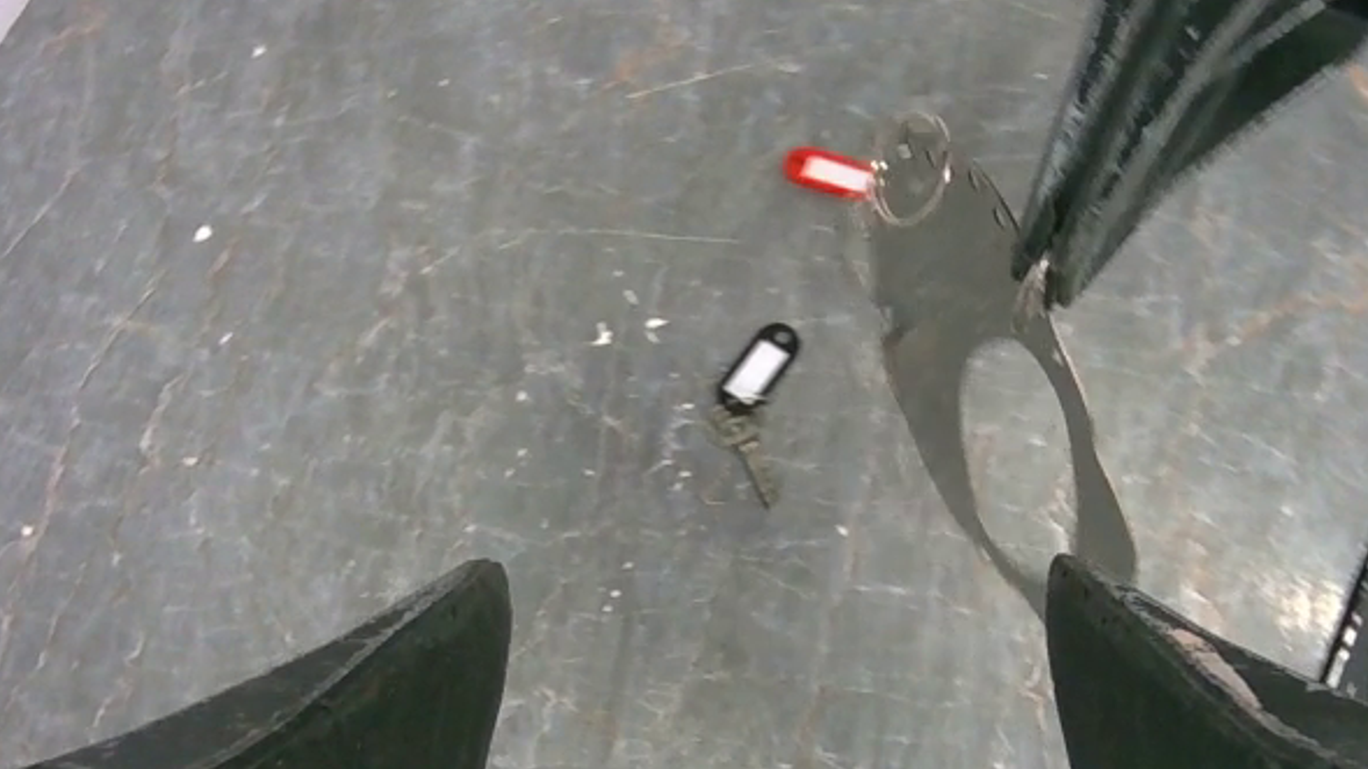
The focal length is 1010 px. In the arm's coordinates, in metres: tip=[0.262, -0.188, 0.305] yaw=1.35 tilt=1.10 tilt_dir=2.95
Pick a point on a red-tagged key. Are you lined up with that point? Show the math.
Red-tagged key: pixel (821, 170)
Where the gripper would land, going straight down: (818, 637)
Offset right in the image ≈ 0.003 m
Offset up in the image ≈ 0.216 m
Image right, in the arm's axes = (cos(yaw), sin(yaw)) = (cos(1.35), sin(1.35)) = (0.219, 0.976)
Image up, in the arm's axes = (-sin(yaw), cos(yaw)) = (-0.976, 0.219)
Move = offset right · image right + offset up · image up = 0.003 · (0.219, 0.976) + 0.216 · (-0.976, 0.219) = (-0.210, 0.050) m
Goal = tip + move = (0.262, -0.188) + (-0.210, 0.050) = (0.052, -0.138) m
Length of the move = √((-0.210)² + 0.050²) = 0.216 m
Lined up (within 0.02 m)? 0.216 ≥ 0.02, so no
